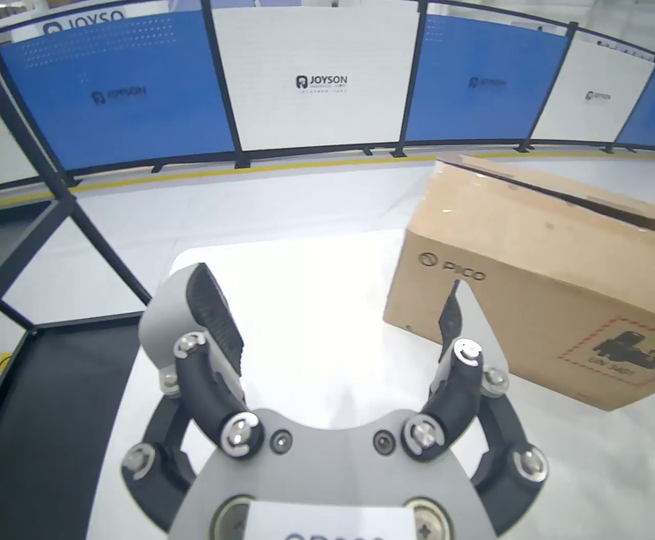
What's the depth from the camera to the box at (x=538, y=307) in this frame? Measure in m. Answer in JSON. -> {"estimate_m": 0.22}
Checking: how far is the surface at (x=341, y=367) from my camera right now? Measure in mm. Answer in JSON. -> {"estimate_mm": 310}
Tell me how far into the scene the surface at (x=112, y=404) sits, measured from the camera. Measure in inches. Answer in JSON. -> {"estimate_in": 19}
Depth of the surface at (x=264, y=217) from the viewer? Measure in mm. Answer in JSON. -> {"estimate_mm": 1618}
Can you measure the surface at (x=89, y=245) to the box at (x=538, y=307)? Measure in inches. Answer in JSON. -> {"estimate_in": 81}
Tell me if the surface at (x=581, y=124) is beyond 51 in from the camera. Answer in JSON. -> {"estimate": true}
